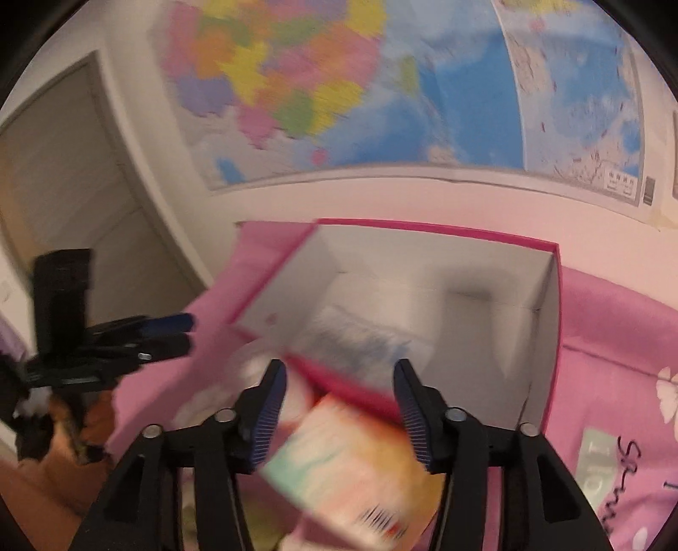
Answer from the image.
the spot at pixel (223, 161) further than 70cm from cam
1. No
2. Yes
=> 1
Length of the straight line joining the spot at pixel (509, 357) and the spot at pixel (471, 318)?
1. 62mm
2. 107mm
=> 1
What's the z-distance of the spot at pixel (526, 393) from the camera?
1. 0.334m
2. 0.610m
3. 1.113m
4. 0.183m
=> 4
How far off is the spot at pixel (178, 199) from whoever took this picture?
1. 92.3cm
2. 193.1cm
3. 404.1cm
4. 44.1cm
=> 1
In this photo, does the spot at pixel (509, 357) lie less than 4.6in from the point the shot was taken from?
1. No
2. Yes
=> 1
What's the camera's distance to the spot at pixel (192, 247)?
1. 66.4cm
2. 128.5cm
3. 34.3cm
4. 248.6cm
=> 2
